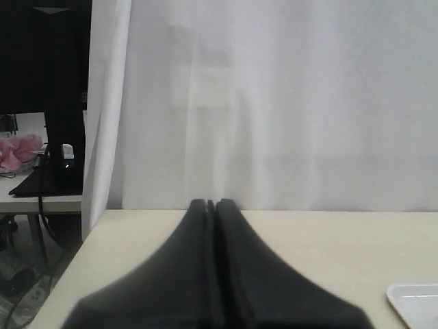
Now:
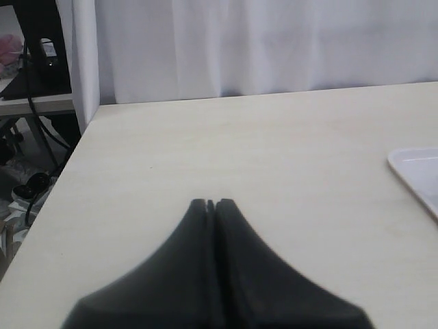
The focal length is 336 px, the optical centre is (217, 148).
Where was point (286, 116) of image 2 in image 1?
[285, 236]
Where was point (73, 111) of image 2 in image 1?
[79, 212]
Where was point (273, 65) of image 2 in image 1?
[274, 184]
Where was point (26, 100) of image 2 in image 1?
[36, 199]
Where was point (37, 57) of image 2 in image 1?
[55, 158]
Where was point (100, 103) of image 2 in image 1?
[107, 207]
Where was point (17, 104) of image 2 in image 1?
[25, 202]
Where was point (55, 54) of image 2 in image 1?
[72, 157]
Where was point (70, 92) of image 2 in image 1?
[80, 194]
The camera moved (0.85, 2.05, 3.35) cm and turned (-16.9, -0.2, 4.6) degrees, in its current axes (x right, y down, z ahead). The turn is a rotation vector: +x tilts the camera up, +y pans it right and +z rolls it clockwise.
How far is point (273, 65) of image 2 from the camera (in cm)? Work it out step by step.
Same point in image 1: (274, 184)
Lens distortion: small
Without the rotation = (274, 184) rotated by (16.9, 0.2, -4.6) degrees = (275, 79)
Disparity in y = 79 - 65 = 14 px
Pixels from centre = 79 - 148 = -69 px
Depth = (focal length · move down - pixels from centre · move ahead) / disparity = (336 · 2.05 - (-69) · 3.35) / 14 = (688.8 - (-231.15)) / 14 = 919.95 / 14 = 65.7 cm
